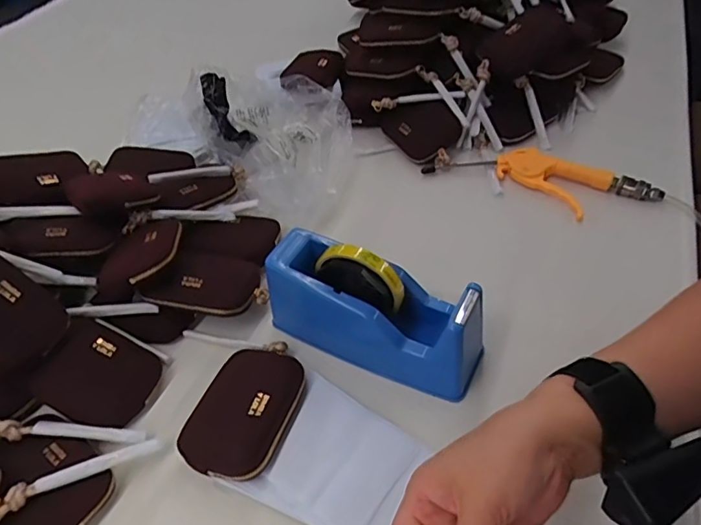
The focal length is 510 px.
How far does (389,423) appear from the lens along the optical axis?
0.45 meters

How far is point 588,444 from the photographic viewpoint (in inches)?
11.85

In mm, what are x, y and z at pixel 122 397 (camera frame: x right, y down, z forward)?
(-211, 125, 475)

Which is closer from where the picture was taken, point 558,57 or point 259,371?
point 259,371

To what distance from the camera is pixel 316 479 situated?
0.41 m

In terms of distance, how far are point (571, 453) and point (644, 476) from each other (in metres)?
0.04

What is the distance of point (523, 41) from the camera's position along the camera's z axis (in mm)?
729

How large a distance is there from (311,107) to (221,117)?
212 millimetres

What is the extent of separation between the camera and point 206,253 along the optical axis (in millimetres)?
575

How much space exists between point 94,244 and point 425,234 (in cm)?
38.8

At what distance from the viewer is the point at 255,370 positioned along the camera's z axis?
46.4 cm

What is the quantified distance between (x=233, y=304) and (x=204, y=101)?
0.966 ft

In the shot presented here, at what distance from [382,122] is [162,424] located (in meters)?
0.50

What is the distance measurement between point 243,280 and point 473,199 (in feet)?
1.01

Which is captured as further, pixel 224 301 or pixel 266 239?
pixel 266 239

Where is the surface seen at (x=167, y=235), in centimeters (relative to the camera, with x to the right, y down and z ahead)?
(-19.5, -2.9, 54.9)

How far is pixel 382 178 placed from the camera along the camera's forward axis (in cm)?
68.7

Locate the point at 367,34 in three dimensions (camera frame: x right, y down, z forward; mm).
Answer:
(25, -343, 773)

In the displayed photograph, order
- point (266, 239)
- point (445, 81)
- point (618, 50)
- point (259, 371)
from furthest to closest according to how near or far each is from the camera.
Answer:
point (618, 50), point (445, 81), point (266, 239), point (259, 371)

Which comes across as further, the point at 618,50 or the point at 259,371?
the point at 618,50

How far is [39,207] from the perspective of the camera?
571 mm

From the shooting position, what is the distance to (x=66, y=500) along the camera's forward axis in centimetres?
40.5

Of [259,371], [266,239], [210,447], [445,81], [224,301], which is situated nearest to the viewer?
[210,447]
